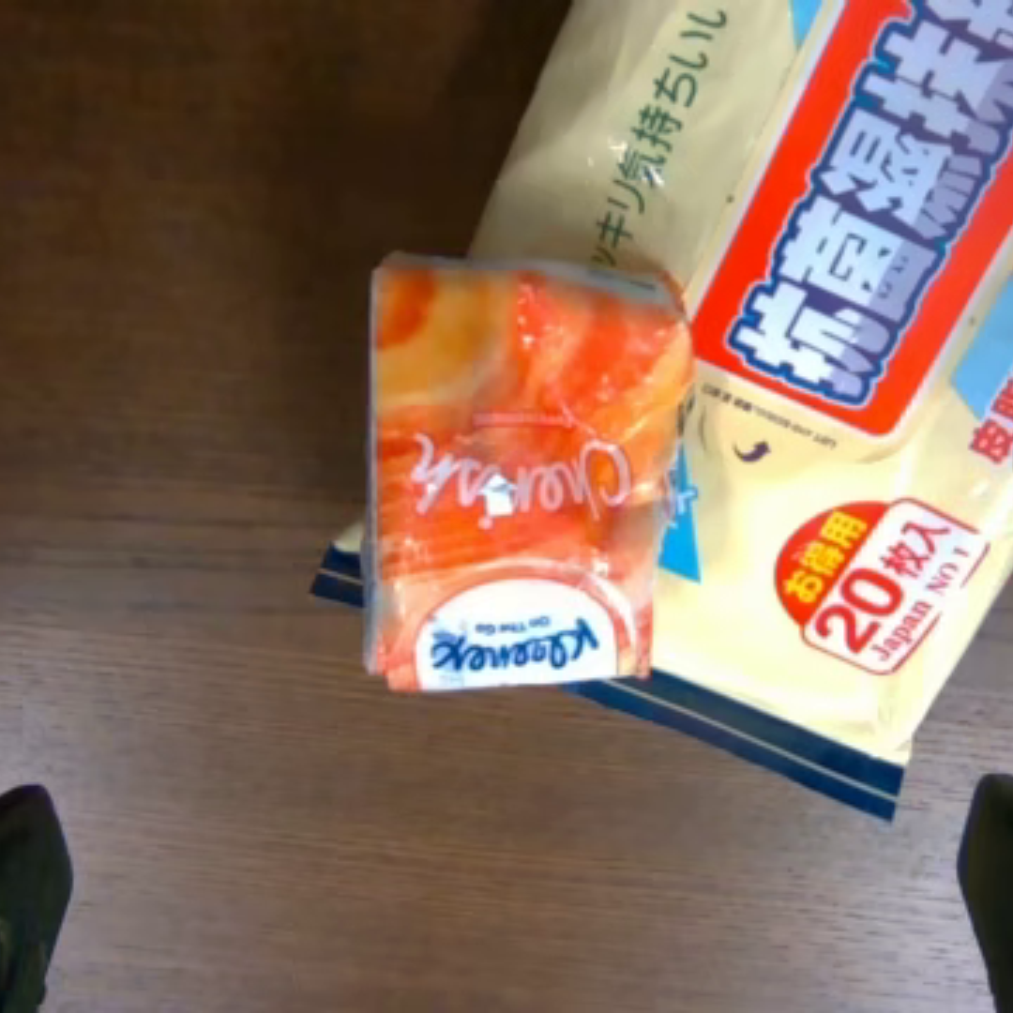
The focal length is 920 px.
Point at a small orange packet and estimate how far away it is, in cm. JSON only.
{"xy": [533, 353], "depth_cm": 14.8}
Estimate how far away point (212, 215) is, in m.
0.19
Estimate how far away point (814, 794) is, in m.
0.22
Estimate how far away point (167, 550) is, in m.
0.21
